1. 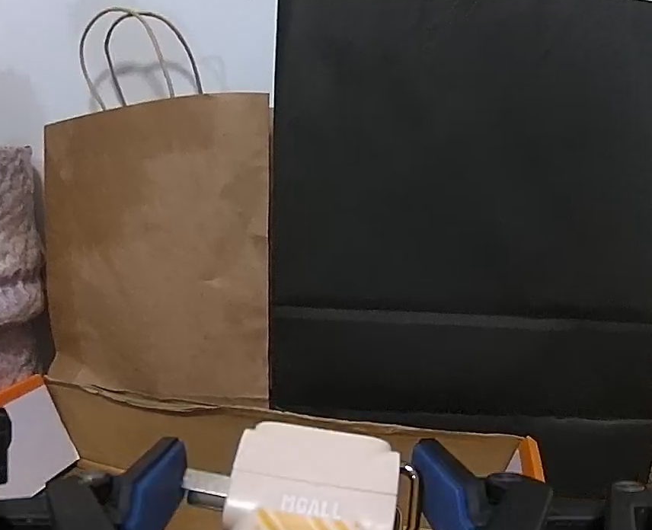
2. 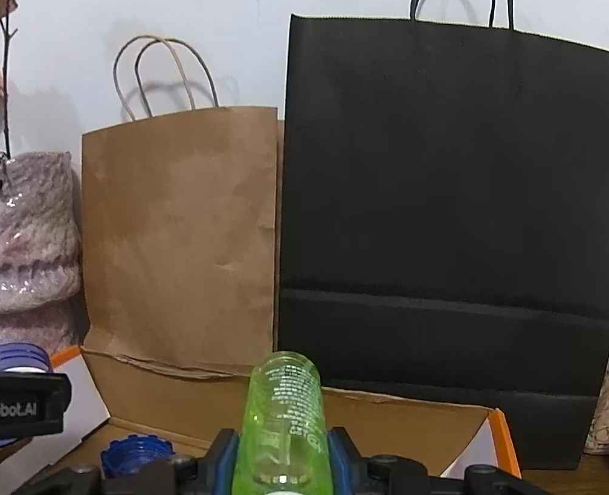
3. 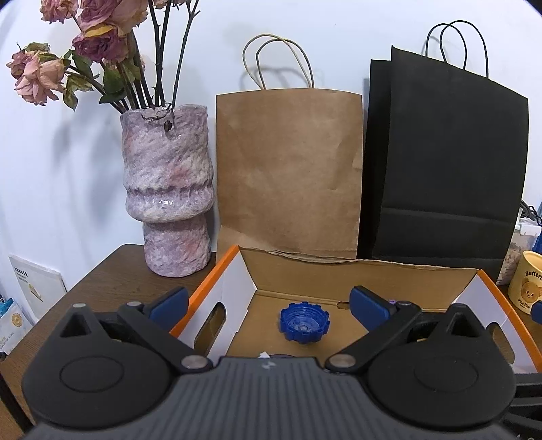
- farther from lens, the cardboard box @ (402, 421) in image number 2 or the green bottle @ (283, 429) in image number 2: The cardboard box
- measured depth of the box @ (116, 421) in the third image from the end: 0.357 metres
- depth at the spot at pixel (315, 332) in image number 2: 0.315 metres
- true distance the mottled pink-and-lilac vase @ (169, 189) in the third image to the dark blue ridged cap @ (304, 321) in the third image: 0.223 metres
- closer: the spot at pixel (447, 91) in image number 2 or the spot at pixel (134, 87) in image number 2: The spot at pixel (447, 91) in image number 2
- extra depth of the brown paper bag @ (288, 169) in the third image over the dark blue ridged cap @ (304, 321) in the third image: 0.069 metres
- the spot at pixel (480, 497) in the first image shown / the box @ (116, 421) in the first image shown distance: 0.318 metres
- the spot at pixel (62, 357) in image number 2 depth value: 0.317 metres
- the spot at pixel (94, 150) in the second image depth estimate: 0.408 metres
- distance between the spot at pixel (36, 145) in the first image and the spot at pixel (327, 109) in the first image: 0.312 metres
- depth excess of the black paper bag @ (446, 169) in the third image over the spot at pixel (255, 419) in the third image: 0.214 metres
